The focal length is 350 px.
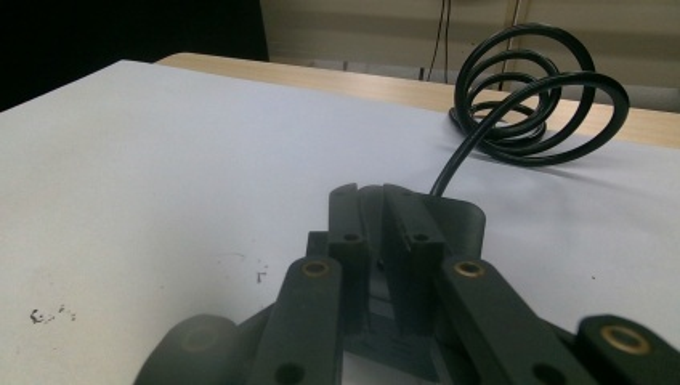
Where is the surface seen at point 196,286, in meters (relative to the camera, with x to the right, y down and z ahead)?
(-0.083, 0.054, 0.203)

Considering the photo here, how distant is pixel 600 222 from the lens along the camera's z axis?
0.693ft

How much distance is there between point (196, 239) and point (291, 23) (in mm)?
1456

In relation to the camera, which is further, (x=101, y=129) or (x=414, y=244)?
(x=101, y=129)

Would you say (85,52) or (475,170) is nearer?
(475,170)

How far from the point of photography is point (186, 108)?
0.381 meters

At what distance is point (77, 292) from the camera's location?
0.209 m

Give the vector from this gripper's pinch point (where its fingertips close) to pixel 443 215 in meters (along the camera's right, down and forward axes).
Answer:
(0.036, 0.001, 0.038)

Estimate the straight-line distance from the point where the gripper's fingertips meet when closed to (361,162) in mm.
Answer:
167

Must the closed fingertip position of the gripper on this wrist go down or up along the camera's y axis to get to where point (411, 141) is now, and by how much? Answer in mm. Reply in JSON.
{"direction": "up", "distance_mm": 51}

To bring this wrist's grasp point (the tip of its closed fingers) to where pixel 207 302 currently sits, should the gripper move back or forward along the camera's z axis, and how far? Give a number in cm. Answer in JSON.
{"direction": "forward", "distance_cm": 8.2}

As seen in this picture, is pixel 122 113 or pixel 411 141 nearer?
pixel 411 141

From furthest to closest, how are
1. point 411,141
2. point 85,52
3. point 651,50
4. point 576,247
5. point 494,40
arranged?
point 651,50 > point 85,52 > point 411,141 > point 494,40 > point 576,247

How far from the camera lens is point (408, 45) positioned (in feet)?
4.387

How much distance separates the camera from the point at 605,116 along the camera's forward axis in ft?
1.088

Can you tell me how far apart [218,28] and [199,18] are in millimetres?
73

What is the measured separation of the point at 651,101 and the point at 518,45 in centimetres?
46.9

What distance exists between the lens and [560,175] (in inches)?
9.63

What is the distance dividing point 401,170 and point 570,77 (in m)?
0.119

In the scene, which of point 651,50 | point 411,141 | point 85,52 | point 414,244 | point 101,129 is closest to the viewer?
point 414,244

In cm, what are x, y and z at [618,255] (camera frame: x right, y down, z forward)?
(15.6, 3.5, 19.2)

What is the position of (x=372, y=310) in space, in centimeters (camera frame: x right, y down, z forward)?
(1.2, 3.9, 11.7)

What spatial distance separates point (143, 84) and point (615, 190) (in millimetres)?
507

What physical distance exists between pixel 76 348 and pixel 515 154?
0.299m

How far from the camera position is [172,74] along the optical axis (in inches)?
18.18

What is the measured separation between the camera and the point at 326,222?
0.232 m

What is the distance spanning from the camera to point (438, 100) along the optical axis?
377mm
